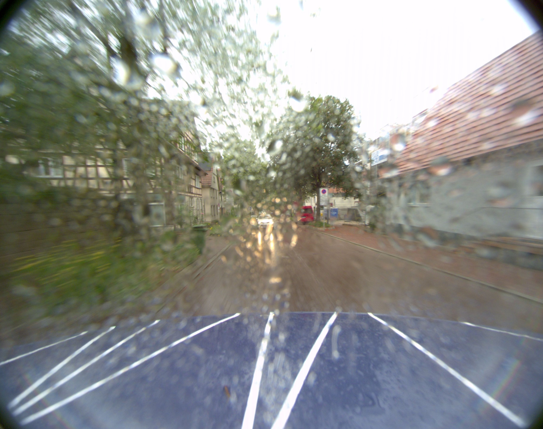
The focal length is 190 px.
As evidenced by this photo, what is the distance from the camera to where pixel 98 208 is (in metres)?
6.12

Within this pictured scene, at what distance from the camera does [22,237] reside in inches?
171

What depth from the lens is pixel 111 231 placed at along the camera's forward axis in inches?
261

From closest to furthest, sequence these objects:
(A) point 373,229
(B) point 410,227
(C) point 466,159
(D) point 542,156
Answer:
(D) point 542,156, (C) point 466,159, (B) point 410,227, (A) point 373,229

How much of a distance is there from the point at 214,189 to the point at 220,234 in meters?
16.9

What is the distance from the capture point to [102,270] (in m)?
3.36

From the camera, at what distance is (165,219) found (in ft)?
44.8

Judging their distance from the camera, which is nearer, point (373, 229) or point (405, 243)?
point (405, 243)

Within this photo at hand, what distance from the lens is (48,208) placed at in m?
4.80

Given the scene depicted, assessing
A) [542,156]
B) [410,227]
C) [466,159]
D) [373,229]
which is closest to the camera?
[542,156]

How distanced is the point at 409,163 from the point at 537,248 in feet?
19.4

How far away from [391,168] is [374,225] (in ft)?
12.1

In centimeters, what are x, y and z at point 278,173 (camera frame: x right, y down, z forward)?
(58, -404, 1792)

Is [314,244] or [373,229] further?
[373,229]

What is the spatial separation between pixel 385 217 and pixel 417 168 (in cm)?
368

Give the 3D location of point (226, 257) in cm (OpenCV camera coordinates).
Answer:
(-179, 159, 739)

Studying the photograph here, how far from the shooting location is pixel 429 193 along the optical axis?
777cm

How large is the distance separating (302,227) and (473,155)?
15.8m

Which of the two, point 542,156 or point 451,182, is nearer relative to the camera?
point 542,156

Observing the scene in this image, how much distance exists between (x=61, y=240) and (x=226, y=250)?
206 inches

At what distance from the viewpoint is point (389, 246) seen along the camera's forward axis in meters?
8.53

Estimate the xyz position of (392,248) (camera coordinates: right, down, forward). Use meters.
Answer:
(5.02, 1.35, 8.02)

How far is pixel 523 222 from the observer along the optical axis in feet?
16.3
